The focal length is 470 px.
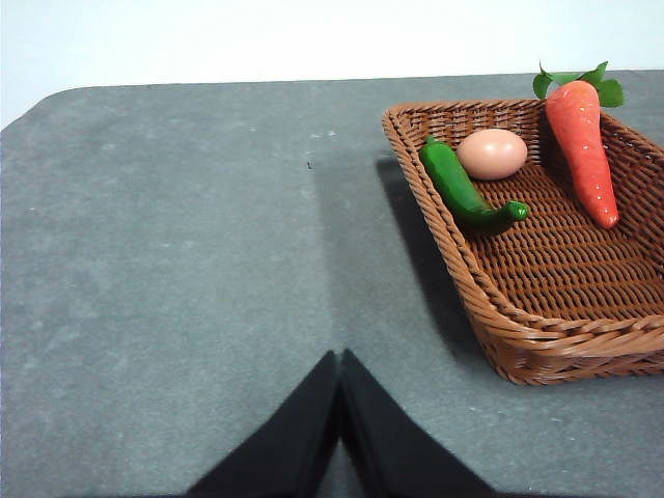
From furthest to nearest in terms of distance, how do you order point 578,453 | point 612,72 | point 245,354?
point 612,72 > point 245,354 > point 578,453

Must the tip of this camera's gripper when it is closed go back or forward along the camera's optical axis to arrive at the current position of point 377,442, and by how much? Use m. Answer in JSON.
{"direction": "back", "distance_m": 0.045}

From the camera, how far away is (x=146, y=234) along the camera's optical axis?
373 millimetres

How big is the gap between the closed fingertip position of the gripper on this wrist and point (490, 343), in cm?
14.3

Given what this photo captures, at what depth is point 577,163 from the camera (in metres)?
0.375

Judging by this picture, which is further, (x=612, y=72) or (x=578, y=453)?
(x=612, y=72)

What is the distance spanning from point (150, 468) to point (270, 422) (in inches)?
6.59

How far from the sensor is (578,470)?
0.217 m

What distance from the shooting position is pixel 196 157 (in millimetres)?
488

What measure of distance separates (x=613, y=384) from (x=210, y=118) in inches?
19.71

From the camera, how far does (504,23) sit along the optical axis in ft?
2.278

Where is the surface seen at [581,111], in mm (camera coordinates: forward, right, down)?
(390, 199, -114)

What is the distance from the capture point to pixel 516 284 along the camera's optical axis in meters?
0.306

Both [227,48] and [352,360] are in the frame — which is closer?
[352,360]

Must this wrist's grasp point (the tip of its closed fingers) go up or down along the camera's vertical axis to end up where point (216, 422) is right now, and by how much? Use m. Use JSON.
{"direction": "down", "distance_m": 0.057}

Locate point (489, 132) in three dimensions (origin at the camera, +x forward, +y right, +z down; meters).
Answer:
(0.408, 0.129, -0.101)

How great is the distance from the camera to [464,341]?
0.281m

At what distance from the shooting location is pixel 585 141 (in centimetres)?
37.9

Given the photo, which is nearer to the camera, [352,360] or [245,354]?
[352,360]

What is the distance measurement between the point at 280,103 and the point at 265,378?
0.451m

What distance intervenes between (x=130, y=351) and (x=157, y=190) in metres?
0.196

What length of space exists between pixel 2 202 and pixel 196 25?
0.370 meters

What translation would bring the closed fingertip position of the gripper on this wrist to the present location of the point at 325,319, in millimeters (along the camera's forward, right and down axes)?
(174, -10, 14)

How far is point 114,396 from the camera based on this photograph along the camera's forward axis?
0.819 ft

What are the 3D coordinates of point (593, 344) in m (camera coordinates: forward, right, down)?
(0.197, 0.105, 0.040)

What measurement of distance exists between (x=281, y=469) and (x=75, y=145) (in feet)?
1.762

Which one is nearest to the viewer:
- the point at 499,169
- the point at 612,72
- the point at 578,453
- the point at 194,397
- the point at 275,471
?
the point at 275,471
